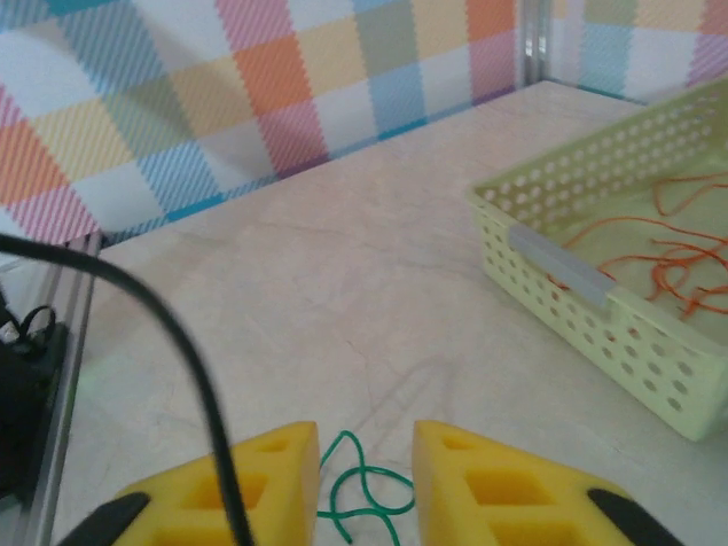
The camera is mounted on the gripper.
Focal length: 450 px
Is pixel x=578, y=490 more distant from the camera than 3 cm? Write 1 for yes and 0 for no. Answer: 1
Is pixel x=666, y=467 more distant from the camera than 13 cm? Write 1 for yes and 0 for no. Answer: 1
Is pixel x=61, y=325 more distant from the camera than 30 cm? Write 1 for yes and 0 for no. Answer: 1
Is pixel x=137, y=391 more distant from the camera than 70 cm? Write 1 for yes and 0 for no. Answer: 0
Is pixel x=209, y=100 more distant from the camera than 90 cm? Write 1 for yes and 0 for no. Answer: 0
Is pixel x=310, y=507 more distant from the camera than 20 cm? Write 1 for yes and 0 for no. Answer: 0
